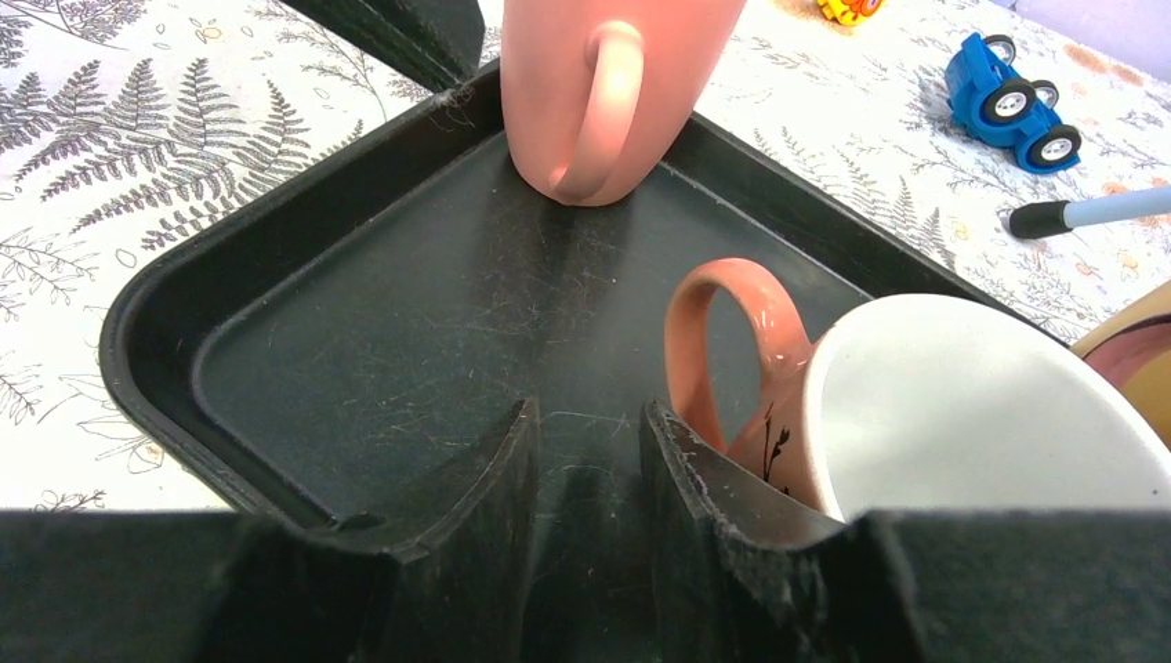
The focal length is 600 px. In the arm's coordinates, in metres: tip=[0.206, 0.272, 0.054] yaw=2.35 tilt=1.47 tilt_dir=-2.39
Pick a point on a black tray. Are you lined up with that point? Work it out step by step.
Black tray: pixel (403, 297)
Spot straight below the gripper: (554, 482)
Gap right in the picture ≈ -0.057 m
Gap up in the picture ≈ 0.063 m
Picture right, in the arm's axes = (cos(yaw), sin(yaw)) = (cos(2.35), sin(2.35)) = (-0.703, 0.711)
Picture up, in the arm's axes = (-sin(yaw), cos(yaw)) = (-0.711, -0.703)
Move = gap right × picture right + gap up × picture up = -0.057 × (-0.703, 0.711) + 0.063 × (-0.711, -0.703) = (-0.005, -0.085) m
New position = tip + move = (0.206, 0.272) + (-0.005, -0.085) = (0.201, 0.187) m
Distance to move = √((-0.005)² + (-0.085)²) = 0.085 m
Lined up (within 0.02 m)? 0.085 ≥ 0.02, so no
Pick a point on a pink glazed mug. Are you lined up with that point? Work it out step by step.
Pink glazed mug: pixel (608, 61)
Spot straight below the gripper: (554, 482)
Gap right in the picture ≈ -0.003 m
Gap up in the picture ≈ 0.086 m
Picture right, in the arm's axes = (cos(yaw), sin(yaw)) = (cos(2.35), sin(2.35)) = (-0.703, 0.711)
Picture up, in the arm's axes = (-sin(yaw), cos(yaw)) = (-0.711, -0.703)
Move = gap right × picture right + gap up × picture up = -0.003 × (-0.703, 0.711) + 0.086 × (-0.711, -0.703) = (-0.059, -0.063) m
New position = tip + move = (0.206, 0.272) + (-0.059, -0.063) = (0.147, 0.209) m
Distance to move = √((-0.059)² + (-0.063)²) = 0.086 m
Lined up (within 0.02 m)? 0.086 ≥ 0.02, so no
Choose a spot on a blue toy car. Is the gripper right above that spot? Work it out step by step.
Blue toy car: pixel (1001, 104)
Spot straight below the gripper: (554, 482)
Gap right in the picture ≈ 0.250 m
Gap up in the picture ≈ 0.236 m
Picture right, in the arm's axes = (cos(yaw), sin(yaw)) = (cos(2.35), sin(2.35)) = (-0.703, 0.711)
Picture up, in the arm's axes = (-sin(yaw), cos(yaw)) = (-0.711, -0.703)
Move = gap right × picture right + gap up × picture up = 0.250 × (-0.703, 0.711) + 0.236 × (-0.711, -0.703) = (-0.344, 0.012) m
New position = tip + move = (0.206, 0.272) + (-0.344, 0.012) = (-0.138, 0.284) m
Distance to move = √((-0.344)² + 0.012²) = 0.344 m
Lined up (within 0.02 m)? 0.344 ≥ 0.02, so no
